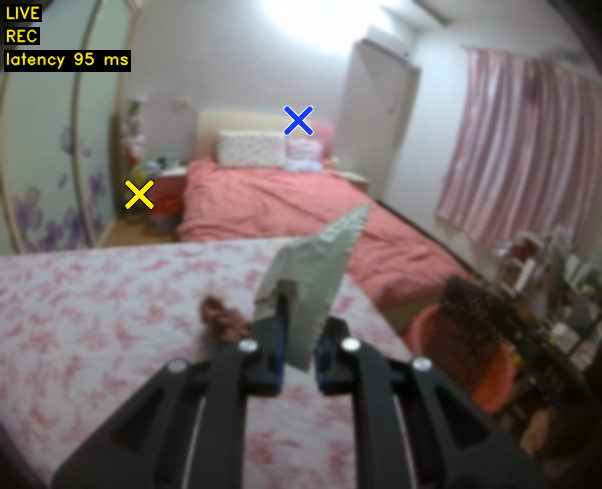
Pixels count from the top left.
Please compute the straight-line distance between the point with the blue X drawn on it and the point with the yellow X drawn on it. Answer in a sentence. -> Measured point to point, the point with the blue X drawn on it and the point with the yellow X drawn on it are 1.70 m apart.
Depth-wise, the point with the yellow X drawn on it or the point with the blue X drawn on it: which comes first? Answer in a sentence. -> Comparing how far the point with the yellow X drawn on it and the point with the blue X drawn on it are from the camera, the nearer is the point with the yellow X drawn on it.
